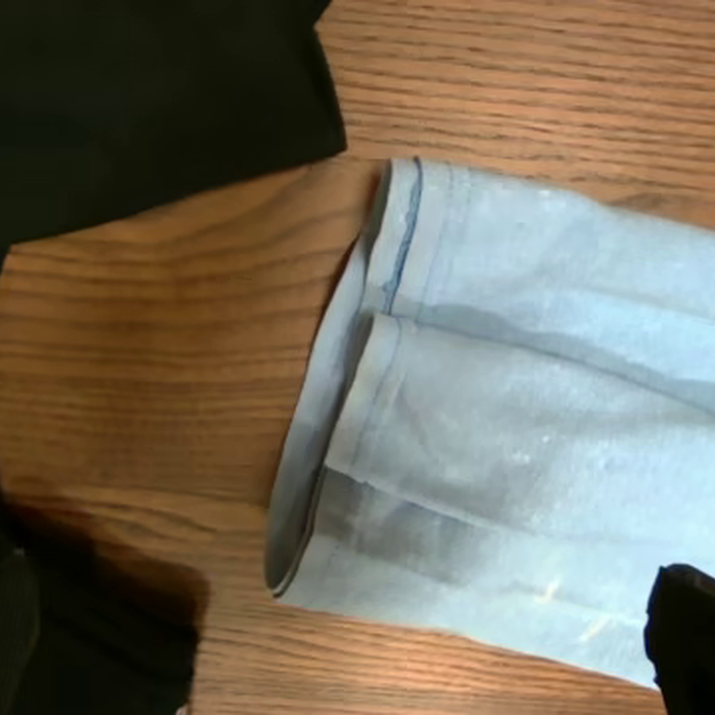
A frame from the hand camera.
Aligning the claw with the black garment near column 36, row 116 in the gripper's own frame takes 85 millimetres left and 54 millimetres up.
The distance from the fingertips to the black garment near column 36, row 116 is 156 millimetres.
